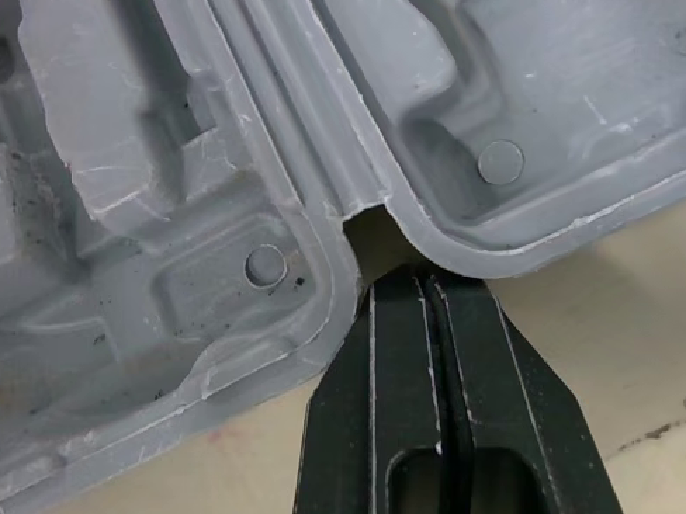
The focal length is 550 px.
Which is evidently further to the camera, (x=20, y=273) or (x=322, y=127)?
(x=20, y=273)

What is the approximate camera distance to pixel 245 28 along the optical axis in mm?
87

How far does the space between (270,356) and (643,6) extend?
3.27 inches

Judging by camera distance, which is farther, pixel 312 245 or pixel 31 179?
pixel 31 179

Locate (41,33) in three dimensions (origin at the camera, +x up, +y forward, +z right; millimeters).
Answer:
(41, 101, -55)

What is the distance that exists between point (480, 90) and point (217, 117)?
0.045 meters

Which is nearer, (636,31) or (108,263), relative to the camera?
(636,31)

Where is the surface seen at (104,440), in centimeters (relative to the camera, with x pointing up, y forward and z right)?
(-3.0, 9.2, -3.9)

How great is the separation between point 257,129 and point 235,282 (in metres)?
0.032

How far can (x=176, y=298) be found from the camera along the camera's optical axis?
106 millimetres

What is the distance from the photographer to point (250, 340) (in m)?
0.087

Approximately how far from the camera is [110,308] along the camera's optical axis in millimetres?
109

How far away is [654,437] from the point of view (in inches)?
3.88

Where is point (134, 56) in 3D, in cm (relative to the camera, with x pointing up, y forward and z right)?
(3.5, 9.8, -3.7)

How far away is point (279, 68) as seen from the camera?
0.085m

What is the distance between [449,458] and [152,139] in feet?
0.234

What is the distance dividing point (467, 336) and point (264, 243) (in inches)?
1.87

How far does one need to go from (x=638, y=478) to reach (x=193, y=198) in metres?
0.096

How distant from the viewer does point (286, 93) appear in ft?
0.278

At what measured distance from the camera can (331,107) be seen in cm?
8.3

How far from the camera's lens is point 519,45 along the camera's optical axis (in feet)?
0.306
